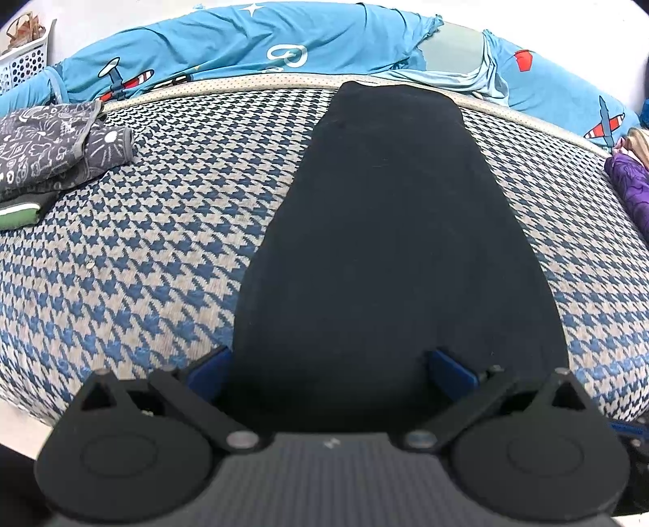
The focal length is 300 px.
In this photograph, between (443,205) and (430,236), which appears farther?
(443,205)

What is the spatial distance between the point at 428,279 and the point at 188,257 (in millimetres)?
156

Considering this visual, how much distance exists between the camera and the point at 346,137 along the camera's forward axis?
255 millimetres

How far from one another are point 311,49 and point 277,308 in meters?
0.503

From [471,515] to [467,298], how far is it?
0.137 m

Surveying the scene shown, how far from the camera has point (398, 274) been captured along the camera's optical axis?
0.539 ft

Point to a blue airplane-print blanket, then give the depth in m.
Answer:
(243, 49), 0.409 m

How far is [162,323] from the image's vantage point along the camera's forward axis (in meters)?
0.158

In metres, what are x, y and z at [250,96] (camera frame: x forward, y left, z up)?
(0.407, 0.129, 0.293)

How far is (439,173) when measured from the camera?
24.0cm

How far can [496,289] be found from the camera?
16.5cm

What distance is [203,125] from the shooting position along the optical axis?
1.113 ft

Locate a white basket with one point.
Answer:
[24, 61]

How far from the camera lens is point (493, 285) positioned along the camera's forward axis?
16.6 centimetres

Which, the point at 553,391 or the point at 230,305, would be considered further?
the point at 230,305

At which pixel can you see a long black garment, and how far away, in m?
[385,227], 0.185 m

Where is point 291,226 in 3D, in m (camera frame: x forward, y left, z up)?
(0.179, 0.024, 0.032)

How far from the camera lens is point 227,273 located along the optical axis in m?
0.186

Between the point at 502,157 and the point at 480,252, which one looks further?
the point at 502,157

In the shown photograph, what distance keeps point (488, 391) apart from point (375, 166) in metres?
0.197

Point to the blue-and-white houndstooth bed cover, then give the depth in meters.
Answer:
(142, 251), 0.193 meters
